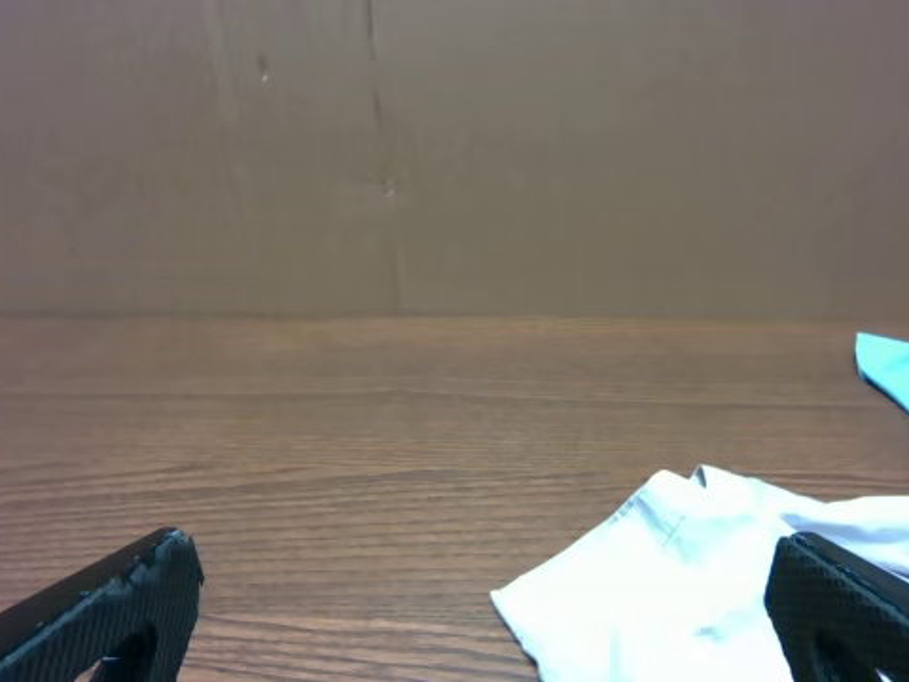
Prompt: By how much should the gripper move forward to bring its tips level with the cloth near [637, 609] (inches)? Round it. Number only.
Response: 6

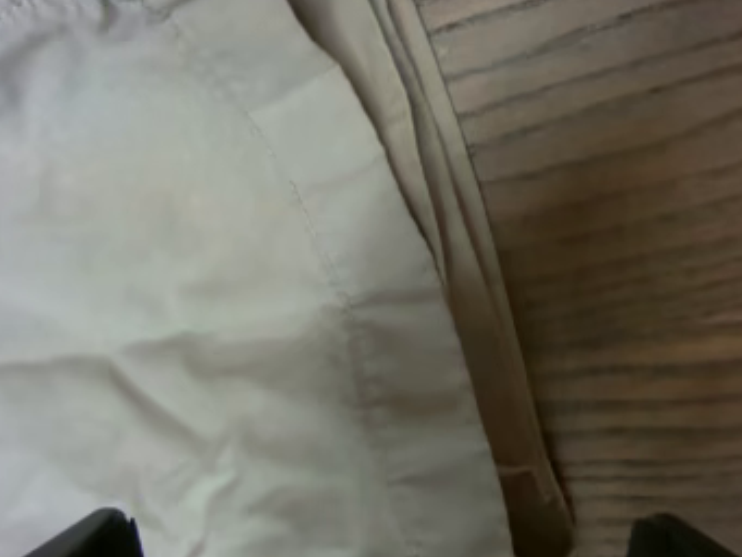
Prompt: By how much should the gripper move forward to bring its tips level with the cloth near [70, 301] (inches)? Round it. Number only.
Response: 5

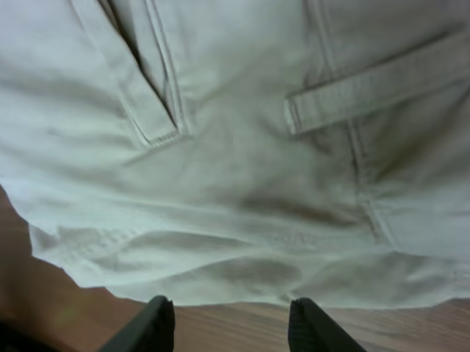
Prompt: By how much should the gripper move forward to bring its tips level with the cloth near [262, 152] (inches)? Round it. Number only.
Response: 4

